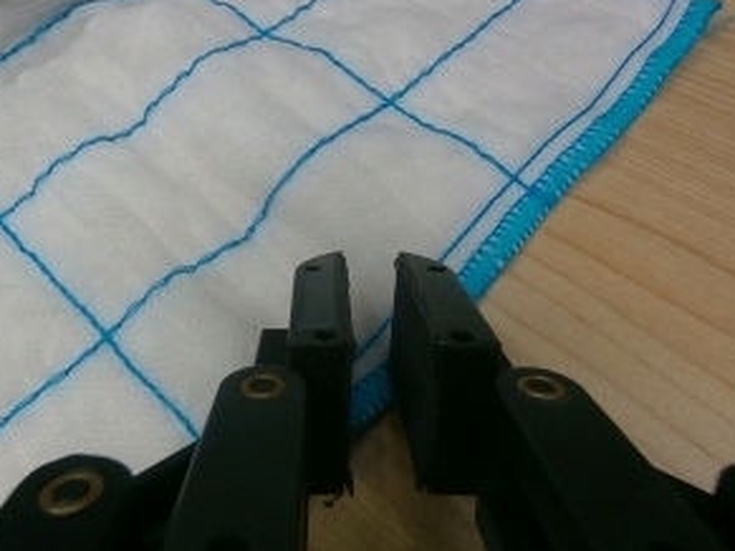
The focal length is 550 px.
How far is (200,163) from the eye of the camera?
0.440ft

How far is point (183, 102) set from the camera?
0.143 m

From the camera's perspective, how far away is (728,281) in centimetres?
12.7

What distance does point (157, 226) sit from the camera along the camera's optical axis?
0.124m

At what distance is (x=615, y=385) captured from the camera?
0.113 metres

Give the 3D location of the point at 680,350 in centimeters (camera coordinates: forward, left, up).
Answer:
(11.8, -6.3, -1.5)

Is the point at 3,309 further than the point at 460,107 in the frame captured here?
No

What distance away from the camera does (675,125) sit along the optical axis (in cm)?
15.0

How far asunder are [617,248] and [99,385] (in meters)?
0.115

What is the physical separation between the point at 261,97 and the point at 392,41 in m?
0.044

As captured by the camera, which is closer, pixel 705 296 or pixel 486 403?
pixel 486 403

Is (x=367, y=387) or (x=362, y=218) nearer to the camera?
(x=367, y=387)

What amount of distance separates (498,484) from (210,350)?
64 mm

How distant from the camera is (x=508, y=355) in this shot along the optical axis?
4.54 inches

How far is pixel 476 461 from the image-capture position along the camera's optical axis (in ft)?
0.246

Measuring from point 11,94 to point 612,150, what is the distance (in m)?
0.162

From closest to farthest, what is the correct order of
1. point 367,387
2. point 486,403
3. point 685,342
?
point 486,403 → point 367,387 → point 685,342

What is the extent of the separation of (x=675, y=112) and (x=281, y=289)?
0.115 metres

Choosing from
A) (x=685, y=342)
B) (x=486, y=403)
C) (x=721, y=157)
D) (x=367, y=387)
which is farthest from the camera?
(x=721, y=157)

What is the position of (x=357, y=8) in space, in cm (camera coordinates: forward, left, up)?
(16.9, 0.3, 8.2)

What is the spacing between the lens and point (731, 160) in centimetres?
14.5

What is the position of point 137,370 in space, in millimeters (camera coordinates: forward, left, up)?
(106, 46, -19)

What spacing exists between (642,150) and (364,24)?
8.5 cm
